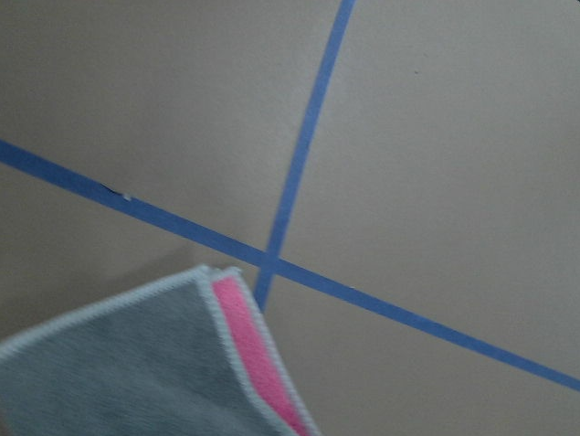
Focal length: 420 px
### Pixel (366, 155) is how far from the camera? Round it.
0.31 m

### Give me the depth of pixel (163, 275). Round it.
0.24 m

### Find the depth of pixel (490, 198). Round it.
0.36 m

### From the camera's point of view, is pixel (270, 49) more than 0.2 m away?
yes

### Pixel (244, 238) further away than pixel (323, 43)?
no

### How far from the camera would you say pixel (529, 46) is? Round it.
0.41 m

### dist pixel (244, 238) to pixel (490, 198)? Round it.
0.22 m

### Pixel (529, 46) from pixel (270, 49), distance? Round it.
0.28 m

